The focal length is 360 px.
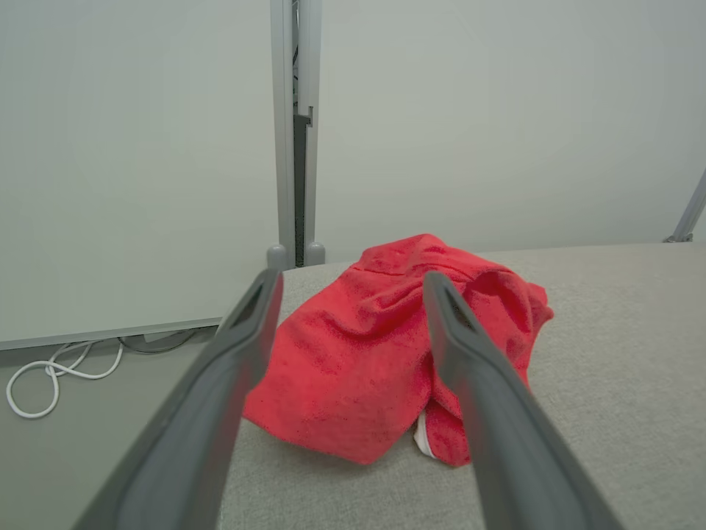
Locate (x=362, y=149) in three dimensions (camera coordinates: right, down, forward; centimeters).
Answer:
(1.6, -21.4, 67.1)

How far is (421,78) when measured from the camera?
0.630 metres

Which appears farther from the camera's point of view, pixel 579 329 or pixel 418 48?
pixel 418 48

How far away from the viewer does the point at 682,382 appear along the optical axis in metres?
0.269

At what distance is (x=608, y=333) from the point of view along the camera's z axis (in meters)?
0.317

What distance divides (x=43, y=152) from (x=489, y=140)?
778mm

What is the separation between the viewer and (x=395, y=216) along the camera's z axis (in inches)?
30.01

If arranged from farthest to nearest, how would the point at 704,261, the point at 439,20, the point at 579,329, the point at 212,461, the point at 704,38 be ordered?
1. the point at 704,38
2. the point at 439,20
3. the point at 704,261
4. the point at 579,329
5. the point at 212,461

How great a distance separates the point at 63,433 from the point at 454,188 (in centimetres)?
85.8

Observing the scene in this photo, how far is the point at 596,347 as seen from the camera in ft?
0.978

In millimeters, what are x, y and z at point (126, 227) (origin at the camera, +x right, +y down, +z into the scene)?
(-400, -67, 630)

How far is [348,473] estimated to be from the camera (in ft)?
0.693

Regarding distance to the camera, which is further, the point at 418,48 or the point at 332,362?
the point at 418,48

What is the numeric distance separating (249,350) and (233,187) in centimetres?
61.8

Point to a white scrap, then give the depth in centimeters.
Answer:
[420, 433], 21.8 centimeters

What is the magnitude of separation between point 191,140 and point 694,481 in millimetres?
695

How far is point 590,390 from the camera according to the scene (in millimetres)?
258

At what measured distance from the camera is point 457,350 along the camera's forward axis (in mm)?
79
